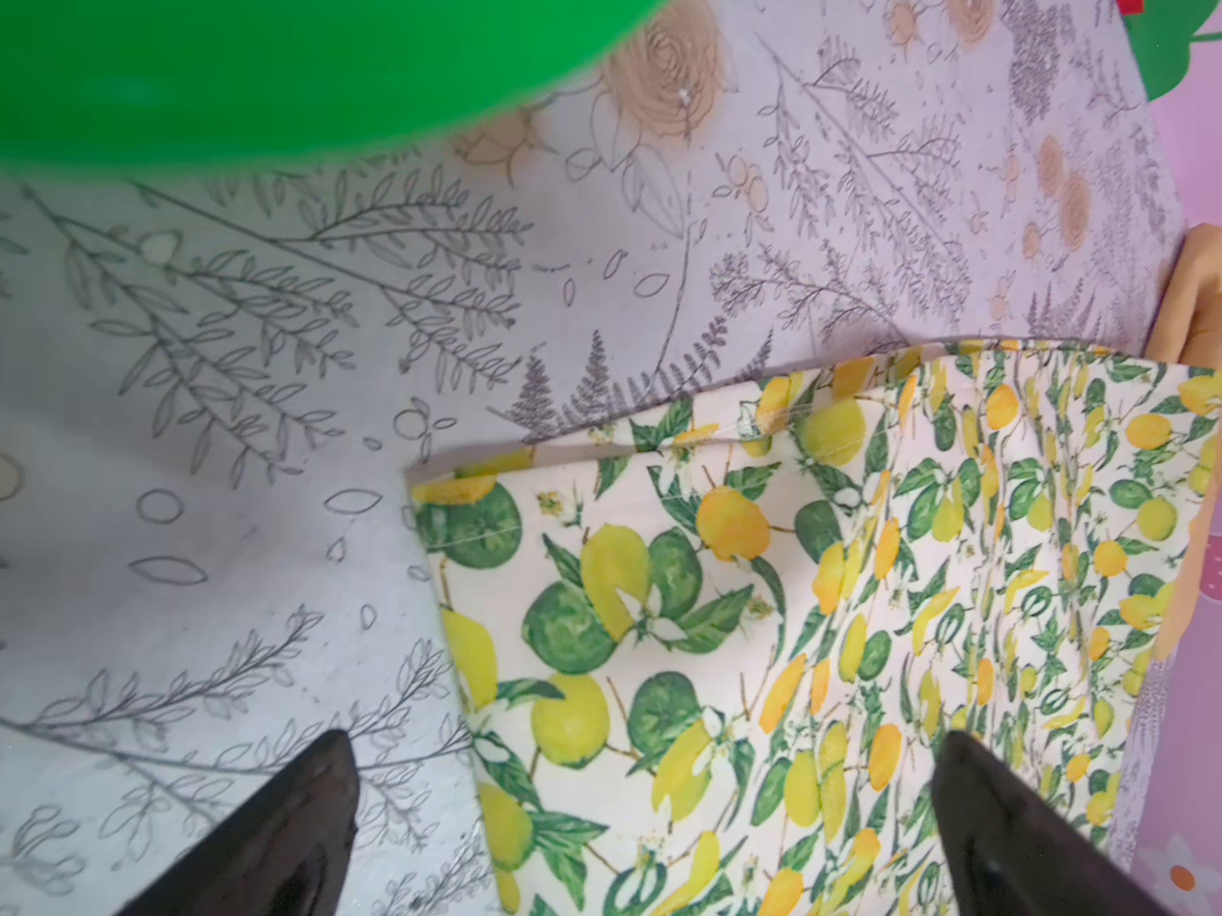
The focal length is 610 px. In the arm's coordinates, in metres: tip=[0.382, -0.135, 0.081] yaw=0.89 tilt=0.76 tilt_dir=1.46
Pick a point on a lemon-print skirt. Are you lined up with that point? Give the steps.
Lemon-print skirt: pixel (773, 578)
Where the gripper would land if lowered straight down: (500, 625)
Offset right in the picture ≈ 0.078 m
Offset up in the picture ≈ -0.004 m
Picture right, in the arm's axes = (cos(yaw), sin(yaw)) = (cos(0.89), sin(0.89)) = (0.629, 0.777)
Picture up, in the arm's axes = (-sin(yaw), cos(yaw)) = (-0.777, 0.629)
Move = offset right × picture right + offset up × picture up = 0.078 × (0.629, 0.777) + (-0.004) × (-0.777, 0.629) = (0.052, 0.058) m
New position = tip + move = (0.382, -0.135) + (0.052, 0.058) = (0.434, -0.077) m
Distance to move = √(0.052² + 0.058²) = 0.078 m
Lined up (within 0.02 m)? 0.078 ≥ 0.02, so no
